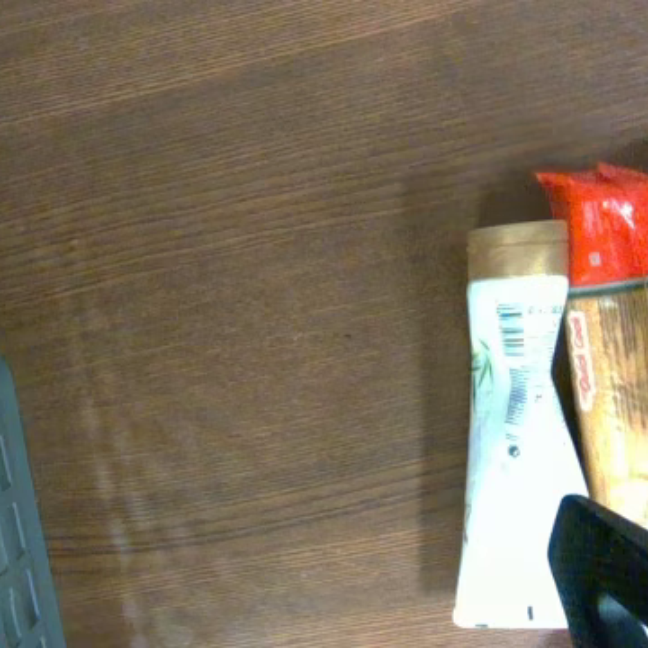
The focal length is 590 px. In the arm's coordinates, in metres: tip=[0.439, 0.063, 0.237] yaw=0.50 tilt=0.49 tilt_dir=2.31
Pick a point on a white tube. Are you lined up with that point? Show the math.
White tube: at (522, 456)
Where the gripper would land: (319, 393)
Gap right in the picture ≈ 0.105 m
Gap up in the picture ≈ -0.027 m
Picture right, in the arm's axes = (cos(yaw), sin(yaw)) = (cos(0.50), sin(0.50)) = (0.878, 0.479)
Picture up, in the arm's axes = (-sin(yaw), cos(yaw)) = (-0.479, 0.878)
Move = gap right × picture right + gap up × picture up = 0.105 × (0.878, 0.479) + (-0.027) × (-0.479, 0.878) = (0.105, 0.027) m
Target = tip + move = (0.439, 0.063) + (0.105, 0.027) = (0.544, 0.090) m
Distance to move = √(0.105² + 0.027²) = 0.108 m
Lined up (within 0.02 m)? 0.108 ≥ 0.02, so no
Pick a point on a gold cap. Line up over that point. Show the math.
Gold cap: at (513, 251)
Where the gripper would land: (319, 393)
Gap right in the picture ≈ 0.098 m
Gap up in the picture ≈ 0.077 m
Picture right, in the arm's axes = (cos(yaw), sin(yaw)) = (cos(0.50), sin(0.50)) = (0.878, 0.479)
Picture up, in the arm's axes = (-sin(yaw), cos(yaw)) = (-0.479, 0.878)
Move = gap right × picture right + gap up × picture up = 0.098 × (0.878, 0.479) + 0.077 × (-0.479, 0.878) = (0.049, 0.115) m
Target = tip + move = (0.439, 0.063) + (0.049, 0.115) = (0.488, 0.178) m
Distance to move = √(0.049² + 0.115²) = 0.125 m
Lined up before the move (within 0.02 m)? 0.125 ≥ 0.02, so no
